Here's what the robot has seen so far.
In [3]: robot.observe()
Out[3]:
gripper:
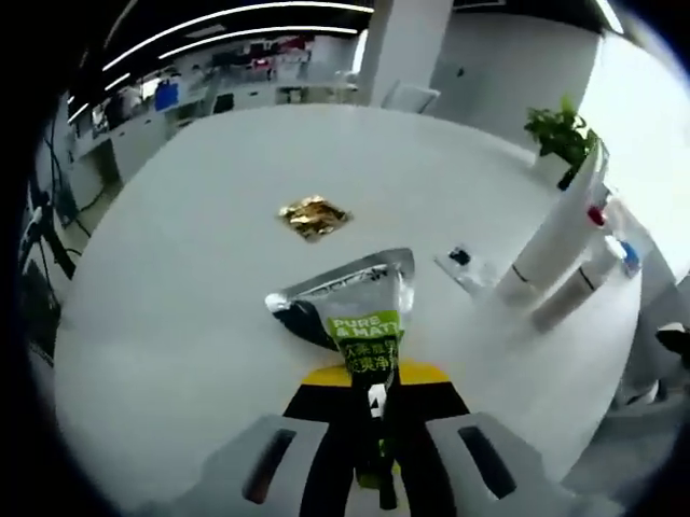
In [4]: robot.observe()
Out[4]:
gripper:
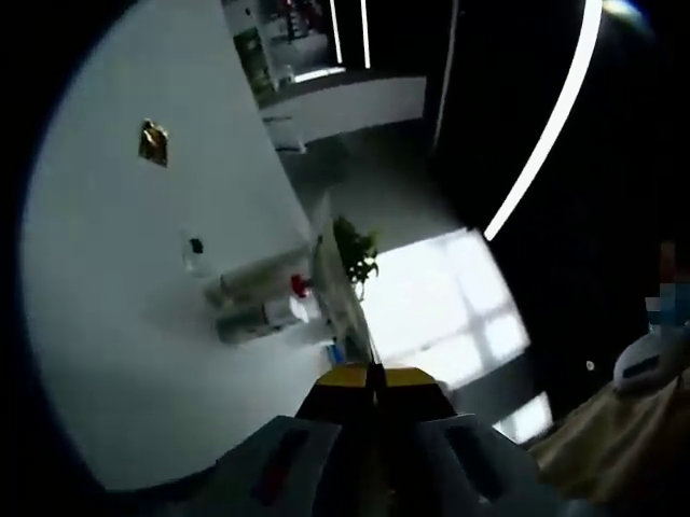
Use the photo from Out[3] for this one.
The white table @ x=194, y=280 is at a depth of 17cm.
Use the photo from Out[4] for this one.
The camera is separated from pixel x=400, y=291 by 252cm.
